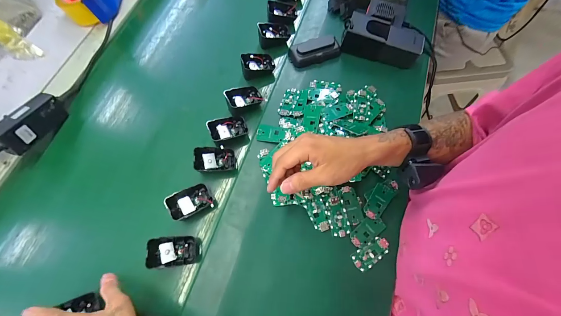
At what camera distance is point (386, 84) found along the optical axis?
54.2 cm

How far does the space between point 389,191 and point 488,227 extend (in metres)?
0.208

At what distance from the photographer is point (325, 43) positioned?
527 millimetres

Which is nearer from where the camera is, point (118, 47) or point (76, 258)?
point (76, 258)

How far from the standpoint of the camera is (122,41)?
64.2cm

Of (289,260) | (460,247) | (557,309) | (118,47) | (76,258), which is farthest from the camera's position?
(118,47)

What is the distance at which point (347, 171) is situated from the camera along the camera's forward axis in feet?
1.019

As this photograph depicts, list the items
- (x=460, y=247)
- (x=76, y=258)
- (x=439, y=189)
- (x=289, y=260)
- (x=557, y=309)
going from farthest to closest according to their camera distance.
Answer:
1. (x=76, y=258)
2. (x=289, y=260)
3. (x=439, y=189)
4. (x=460, y=247)
5. (x=557, y=309)

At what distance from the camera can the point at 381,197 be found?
43.5 cm

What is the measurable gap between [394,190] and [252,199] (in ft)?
0.809

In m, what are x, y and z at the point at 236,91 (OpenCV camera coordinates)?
(-0.086, -0.130, 0.493)

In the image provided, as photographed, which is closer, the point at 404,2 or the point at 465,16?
the point at 404,2

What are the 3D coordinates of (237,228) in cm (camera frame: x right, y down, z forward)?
(-7.1, 11.6, 41.4)

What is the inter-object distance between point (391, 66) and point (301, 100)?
0.228 meters

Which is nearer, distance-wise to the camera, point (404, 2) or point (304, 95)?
point (304, 95)

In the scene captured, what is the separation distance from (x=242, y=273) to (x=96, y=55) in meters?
0.553

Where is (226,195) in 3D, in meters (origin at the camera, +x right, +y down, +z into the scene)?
(-0.095, 0.065, 0.440)

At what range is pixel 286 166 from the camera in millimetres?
316

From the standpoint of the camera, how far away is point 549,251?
176 millimetres

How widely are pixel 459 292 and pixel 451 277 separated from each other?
1.5cm

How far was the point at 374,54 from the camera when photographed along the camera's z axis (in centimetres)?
53.9

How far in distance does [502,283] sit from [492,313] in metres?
0.026

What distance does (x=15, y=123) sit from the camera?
424 millimetres
